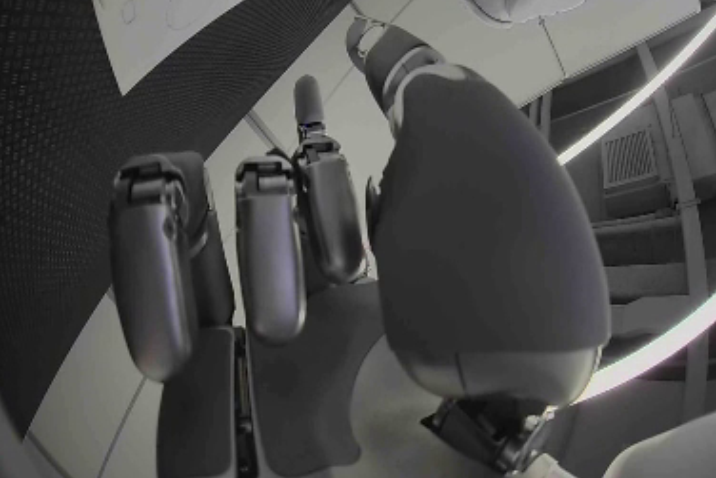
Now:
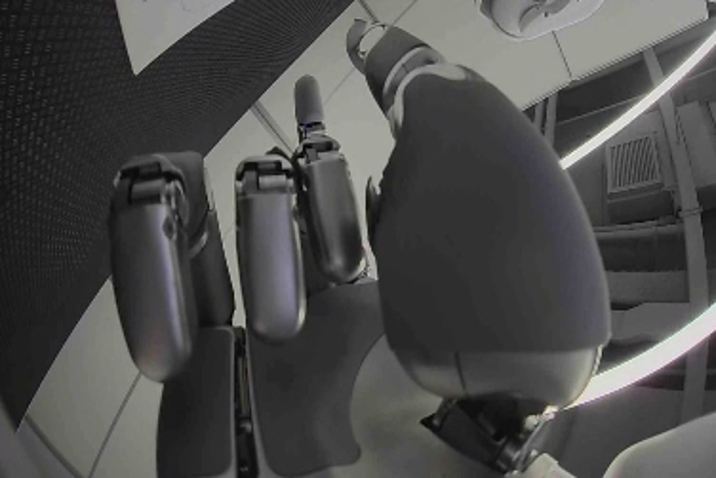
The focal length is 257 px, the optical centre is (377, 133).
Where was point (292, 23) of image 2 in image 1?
[282, 33]
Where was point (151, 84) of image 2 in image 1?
[140, 103]
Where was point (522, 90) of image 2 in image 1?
[518, 89]
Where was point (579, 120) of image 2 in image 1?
[574, 117]
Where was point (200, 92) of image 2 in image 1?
[191, 106]
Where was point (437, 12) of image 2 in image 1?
[429, 14]
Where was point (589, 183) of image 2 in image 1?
[586, 179]
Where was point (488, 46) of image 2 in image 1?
[481, 47]
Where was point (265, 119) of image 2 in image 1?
[260, 127]
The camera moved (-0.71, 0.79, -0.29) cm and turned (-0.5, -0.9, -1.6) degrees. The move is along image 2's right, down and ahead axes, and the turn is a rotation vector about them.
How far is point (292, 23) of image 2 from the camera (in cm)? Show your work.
Match in image 1: (282, 33)
Lens distortion: too large to triangulate
Estimated depth ≈ 58.0 cm
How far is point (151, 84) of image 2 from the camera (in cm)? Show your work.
Match in image 1: (140, 103)
Lens distortion: too large to triangulate
Estimated depth ≈ 23.3 cm
